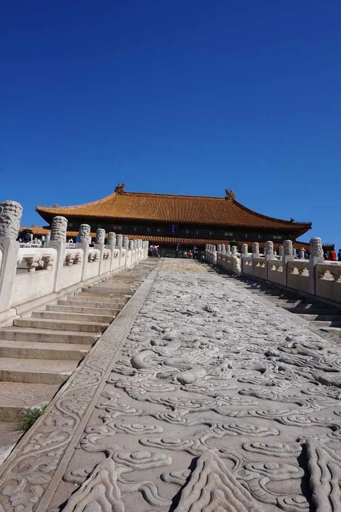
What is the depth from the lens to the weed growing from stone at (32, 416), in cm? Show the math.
Opposite edges: (46, 403), (21, 431)
True size across the view ≈ 28.0 cm
Size in the image = √((46 - 21)² + (431 - 403)²) = 38 px
Focal length ≈ 300 px
Distance = focal length × true size / size in the image = 300 × 28.0 / 38 = 221.1 cm
